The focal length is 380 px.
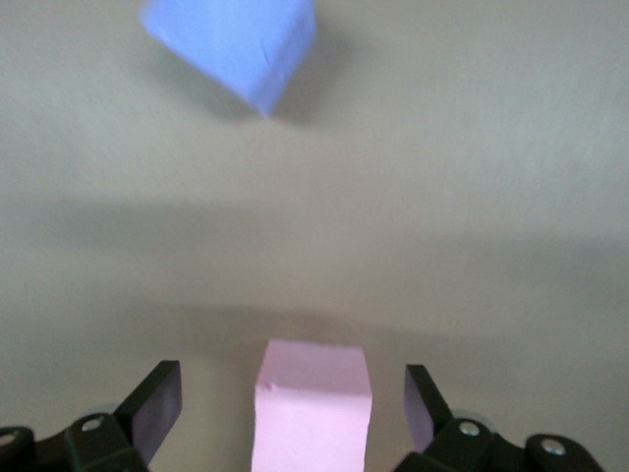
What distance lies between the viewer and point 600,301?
24.5 cm

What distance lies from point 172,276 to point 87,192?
0.250 ft

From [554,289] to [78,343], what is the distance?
1.058 feet

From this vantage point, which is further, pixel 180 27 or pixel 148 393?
pixel 180 27

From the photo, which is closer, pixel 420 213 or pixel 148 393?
pixel 148 393

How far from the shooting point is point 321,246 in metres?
0.245

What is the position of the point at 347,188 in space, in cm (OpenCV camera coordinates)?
(1.9, -3.2, 23.8)

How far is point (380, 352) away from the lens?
0.256 metres

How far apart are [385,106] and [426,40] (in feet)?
0.143

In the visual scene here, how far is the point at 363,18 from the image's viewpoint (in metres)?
0.221

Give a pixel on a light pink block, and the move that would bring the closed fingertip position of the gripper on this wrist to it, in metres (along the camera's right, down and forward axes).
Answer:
[313, 403], offset (0.008, 0.024, 0.036)

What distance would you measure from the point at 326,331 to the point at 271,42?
17.4 cm

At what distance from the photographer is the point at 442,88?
0.742ft

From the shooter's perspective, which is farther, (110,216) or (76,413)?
(76,413)

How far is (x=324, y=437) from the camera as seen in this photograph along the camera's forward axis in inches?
7.97

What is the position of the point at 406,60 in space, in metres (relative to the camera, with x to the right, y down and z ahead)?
(0.053, -0.106, 0.224)

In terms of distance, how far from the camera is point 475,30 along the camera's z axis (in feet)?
0.722

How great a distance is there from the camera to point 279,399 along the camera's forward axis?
7.89 inches
